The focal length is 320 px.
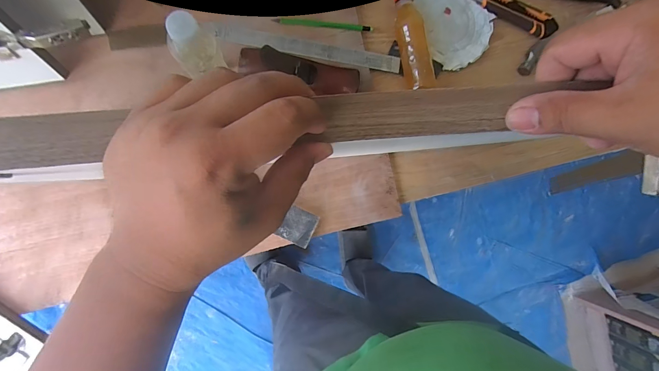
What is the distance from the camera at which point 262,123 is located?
0.492 feet

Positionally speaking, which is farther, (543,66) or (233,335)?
(233,335)

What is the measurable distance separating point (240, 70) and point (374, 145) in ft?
0.86

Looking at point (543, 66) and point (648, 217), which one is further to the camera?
point (648, 217)

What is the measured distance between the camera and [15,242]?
0.49 m

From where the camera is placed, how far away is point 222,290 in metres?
1.11

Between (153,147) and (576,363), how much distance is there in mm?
1758

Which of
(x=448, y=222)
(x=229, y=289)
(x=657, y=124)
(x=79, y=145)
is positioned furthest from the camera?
(x=448, y=222)

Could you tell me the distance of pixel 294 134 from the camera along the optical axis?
157mm

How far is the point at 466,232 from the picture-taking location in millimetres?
1273

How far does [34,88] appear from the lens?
19.31 inches

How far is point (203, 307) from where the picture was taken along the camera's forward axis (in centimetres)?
108.6

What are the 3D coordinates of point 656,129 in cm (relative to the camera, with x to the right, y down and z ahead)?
(15.2, -2.6, 15.0)

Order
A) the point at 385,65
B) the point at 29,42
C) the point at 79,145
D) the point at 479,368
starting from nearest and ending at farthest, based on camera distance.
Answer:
the point at 79,145 → the point at 479,368 → the point at 29,42 → the point at 385,65

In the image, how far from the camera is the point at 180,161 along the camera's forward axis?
0.14 metres

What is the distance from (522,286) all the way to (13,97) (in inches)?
62.78

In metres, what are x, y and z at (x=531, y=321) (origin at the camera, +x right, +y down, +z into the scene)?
(0.808, 0.543, 1.291)

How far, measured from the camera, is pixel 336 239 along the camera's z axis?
3.941 ft

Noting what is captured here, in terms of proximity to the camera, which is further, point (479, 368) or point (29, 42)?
point (29, 42)

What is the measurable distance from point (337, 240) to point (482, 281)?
24.06 inches

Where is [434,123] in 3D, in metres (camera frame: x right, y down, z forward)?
(0.068, -0.040, 0.209)

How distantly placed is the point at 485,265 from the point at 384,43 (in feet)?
3.46

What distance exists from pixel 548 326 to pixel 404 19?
1369 mm
